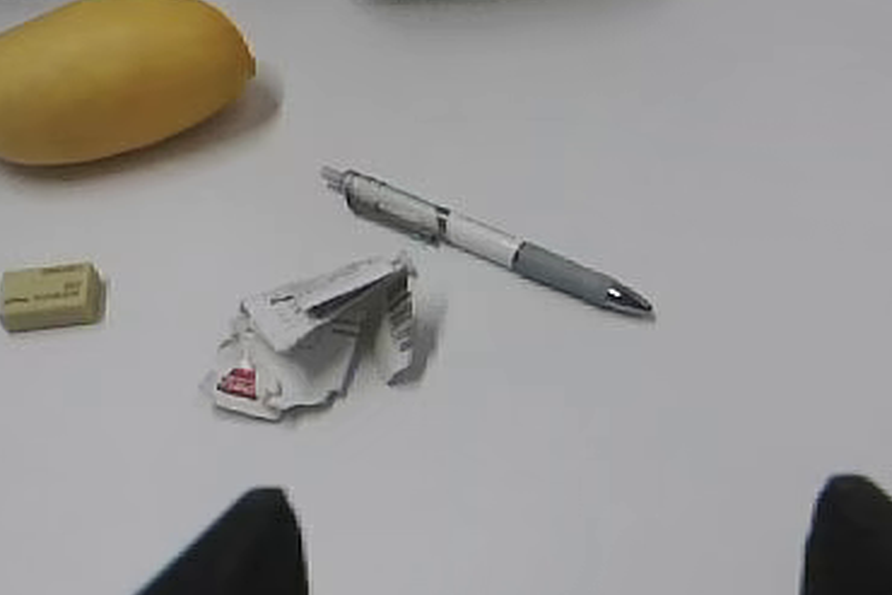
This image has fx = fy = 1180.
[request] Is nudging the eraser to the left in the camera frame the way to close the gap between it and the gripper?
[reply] no
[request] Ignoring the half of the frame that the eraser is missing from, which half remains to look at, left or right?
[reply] left
